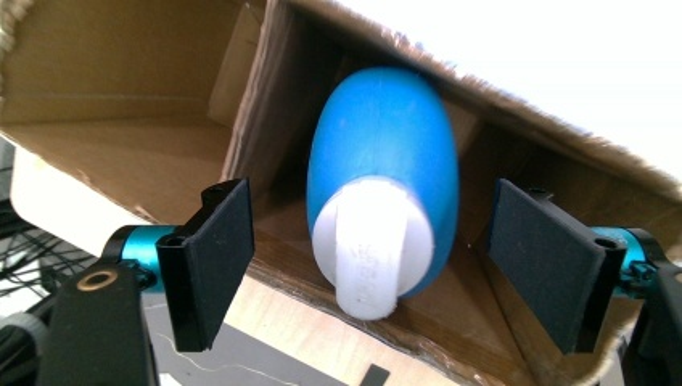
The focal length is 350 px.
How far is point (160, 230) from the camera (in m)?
0.079
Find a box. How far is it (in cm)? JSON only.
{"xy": [164, 98], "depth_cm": 23.7}
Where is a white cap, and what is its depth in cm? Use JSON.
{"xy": [372, 234], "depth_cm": 9.3}
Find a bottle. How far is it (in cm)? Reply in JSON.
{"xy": [382, 198], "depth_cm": 9.3}
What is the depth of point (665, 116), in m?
0.240
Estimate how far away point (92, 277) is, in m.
0.062
